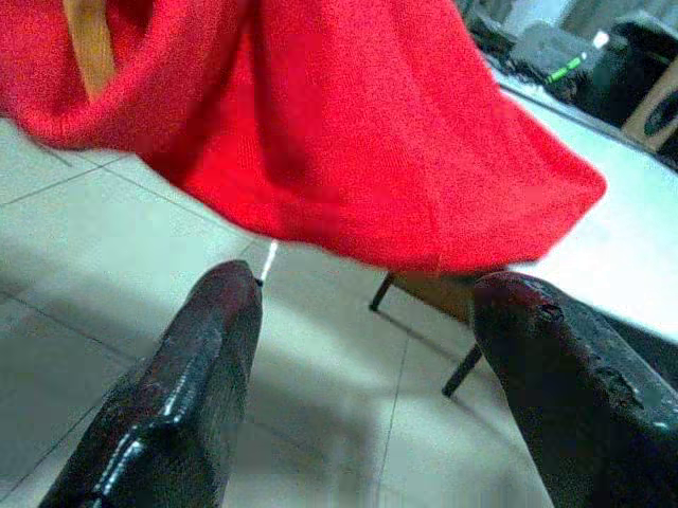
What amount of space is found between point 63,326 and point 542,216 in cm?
90.7

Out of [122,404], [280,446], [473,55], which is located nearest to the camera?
[122,404]

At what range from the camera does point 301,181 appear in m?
0.146

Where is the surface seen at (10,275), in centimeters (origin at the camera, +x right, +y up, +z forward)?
(-66.6, -5.0, 86.2)

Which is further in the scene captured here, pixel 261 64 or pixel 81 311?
pixel 81 311

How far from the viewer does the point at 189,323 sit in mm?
70

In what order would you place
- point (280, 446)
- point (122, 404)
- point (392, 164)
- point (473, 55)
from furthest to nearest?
point (280, 446) → point (473, 55) → point (392, 164) → point (122, 404)

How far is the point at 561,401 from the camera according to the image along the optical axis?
0.071 metres

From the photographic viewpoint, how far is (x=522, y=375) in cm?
8.3

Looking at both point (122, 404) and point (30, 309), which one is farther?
point (30, 309)

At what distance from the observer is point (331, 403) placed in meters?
0.903

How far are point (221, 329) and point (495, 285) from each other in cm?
5.8

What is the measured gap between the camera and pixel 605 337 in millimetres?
69

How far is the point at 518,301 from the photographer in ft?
0.277

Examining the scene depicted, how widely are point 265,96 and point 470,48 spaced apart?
117 millimetres

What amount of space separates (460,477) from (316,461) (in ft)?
1.019

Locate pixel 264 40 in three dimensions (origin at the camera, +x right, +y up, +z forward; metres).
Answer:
(-0.025, 0.073, 0.146)

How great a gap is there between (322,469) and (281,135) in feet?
2.653

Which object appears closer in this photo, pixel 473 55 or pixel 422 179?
pixel 422 179

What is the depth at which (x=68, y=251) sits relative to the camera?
0.942 metres

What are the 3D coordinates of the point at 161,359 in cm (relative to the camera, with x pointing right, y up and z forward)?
(-2.6, -1.6, 6.3)

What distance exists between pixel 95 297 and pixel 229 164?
0.880 meters

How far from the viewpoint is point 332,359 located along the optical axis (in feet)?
3.221
